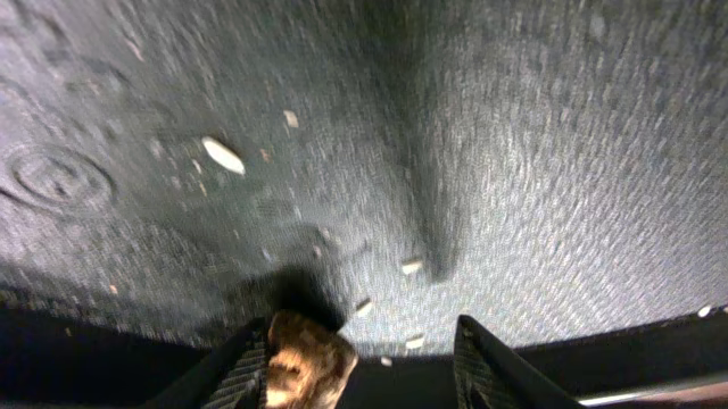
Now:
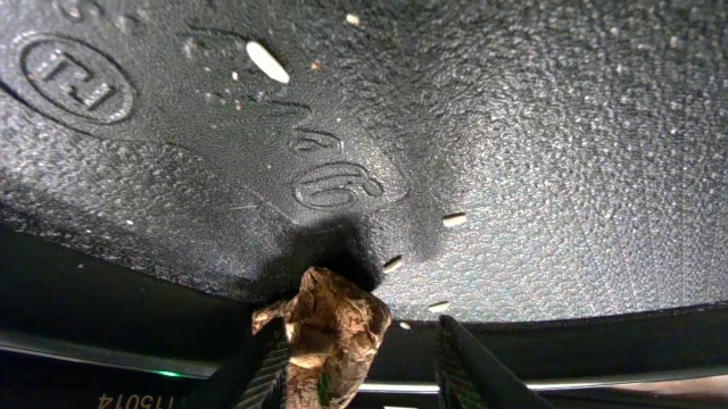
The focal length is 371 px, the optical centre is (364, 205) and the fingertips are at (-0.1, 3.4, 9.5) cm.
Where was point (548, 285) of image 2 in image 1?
[514, 315]
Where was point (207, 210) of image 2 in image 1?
[184, 273]
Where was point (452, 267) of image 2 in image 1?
[420, 305]
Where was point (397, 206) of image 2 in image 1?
[358, 256]
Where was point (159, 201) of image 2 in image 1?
[140, 268]
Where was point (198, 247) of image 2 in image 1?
[179, 304]
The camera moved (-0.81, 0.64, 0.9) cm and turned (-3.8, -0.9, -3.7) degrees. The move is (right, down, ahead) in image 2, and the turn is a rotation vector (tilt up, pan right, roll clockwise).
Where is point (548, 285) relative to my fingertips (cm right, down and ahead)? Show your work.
Same point in image 1: (514, 315)
Lens distortion: small
With the camera's turn undone = (514, 315) rotated by (3.8, 0.9, 3.7) degrees = (511, 299)
Disparity in x = 511 − 548 = -37 px
Pixels from centre = 511 − 364 = 147 px
Depth = (focal length × move right − pixels from centre × move ahead) ÷ disparity = (371 × (-0.81) − 147 × 0.9) ÷ (-37) = (-300.51 − 132.3) ÷ (-37) = -432.81 ÷ (-37) = 11.7 cm
Right of the camera = (x − centre x) × depth ÷ focal length = (548 − 364) × 11.7 ÷ 371 = 5.8 cm
Down from the camera = (y − centre y) × depth ÷ focal length = (285 − 205) × 11.7 ÷ 371 = 2.5 cm
From the fingertips = (right, down, depth) − fingertips = (5.8, 2.5, 11.7) − (-0.1, 3.4, 9.5) = (5.9, -0.9, 2.2) cm
Between the fingers? no
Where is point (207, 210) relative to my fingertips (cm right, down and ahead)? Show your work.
Same point in image 1: (184, 273)
Lens distortion: small
With the camera's turn undone = (184, 273) rotated by (3.8, 0.9, 3.7) degrees = (190, 236)
Disparity in y = 236 − 210 = 26 px
Pixels from centre = 236 − 205 = 31 px
Depth = (focal length × move down − pixels from centre × move ahead) ÷ disparity = (371 × 0.64 − 31 × 0.9) ÷ 26 = (237.44 − 27.9) ÷ 26 = 209.54 ÷ 26 = 8.1 cm
Right of the camera = (x − centre x) × depth ÷ focal length = (207 − 364) × 8.1 ÷ 371 = -3.4 cm
Down from the camera = (y − centre y) × depth ÷ focal length = (210 − 205) × 8.1 ÷ 371 = 0.1 cm
From the fingertips = (right, down, depth) − fingertips = (-3.4, 0.1, 8.1) − (-0.1, 3.4, 9.5) = (-3.3, -3.3, -1.4) cm
Between the fingers? no
